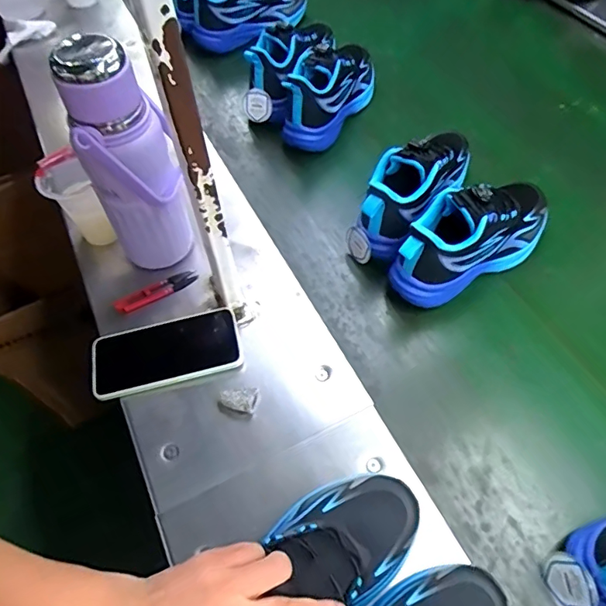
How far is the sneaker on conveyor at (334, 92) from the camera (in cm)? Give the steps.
Edges: (365, 49), (283, 140)
Actual span ≈ 19.8 cm
Span in the image = √((365 - 283)² + (140 - 49)²) = 122 px
Focal length ≈ 480 px
Depth = focal length × actual span / span in the image = 480 × 19.8 / 122 = 77.9 cm
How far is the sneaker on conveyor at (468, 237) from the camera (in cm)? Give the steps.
Edges: (388, 279), (544, 197)
Actual span ≈ 21.3 cm
Span in the image = √((544 - 388)² + (279 - 197)²) = 176 px
Depth = focal length × actual span / span in the image = 480 × 21.3 / 176 = 58.1 cm
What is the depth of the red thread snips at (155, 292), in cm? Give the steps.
Edges: (116, 310), (196, 273)
Actual span ≈ 10.8 cm
Span in the image = √((196 - 116)² + (310 - 273)²) = 88 px
Depth = focal length × actual span / span in the image = 480 × 10.8 / 88 = 58.9 cm
